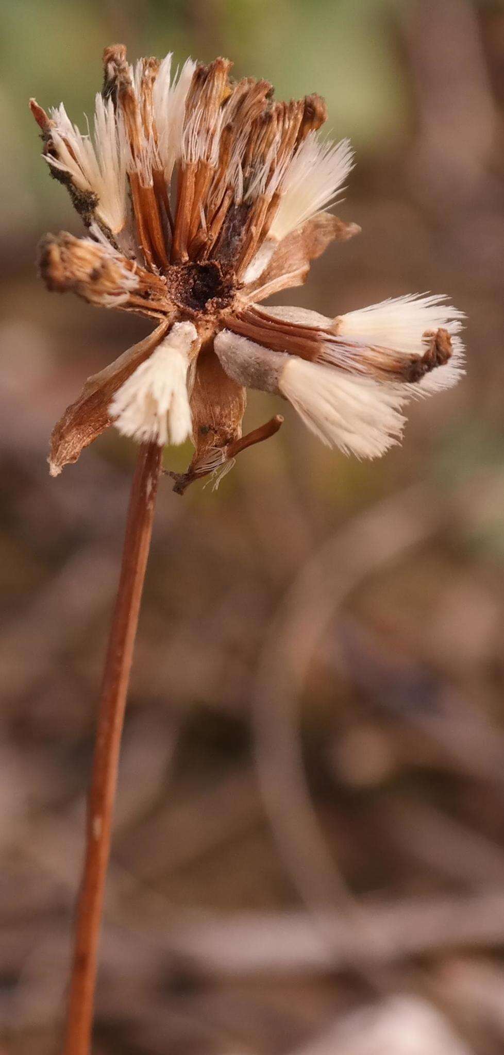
Q1. Please work out how wide the othonna auriculifolia seed head at pixel (211, 269) is. (Unit: centimeters)
A1. 2.2 cm

Q2. Tell me the distance between the dark center of flower head at pixel (200, 287) and the othonna auriculifolia seed head at pixel (211, 269). (Unit: centimeters)
A2. 0.1 cm

